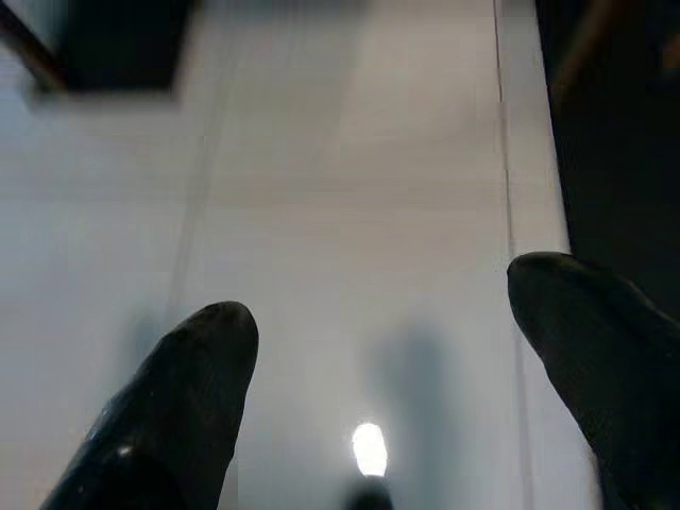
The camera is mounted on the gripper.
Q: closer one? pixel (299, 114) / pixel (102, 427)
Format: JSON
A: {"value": "pixel (102, 427)"}
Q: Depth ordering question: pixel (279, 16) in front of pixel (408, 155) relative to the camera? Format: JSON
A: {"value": false}
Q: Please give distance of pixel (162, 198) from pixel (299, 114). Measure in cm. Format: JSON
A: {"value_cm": 29.5}
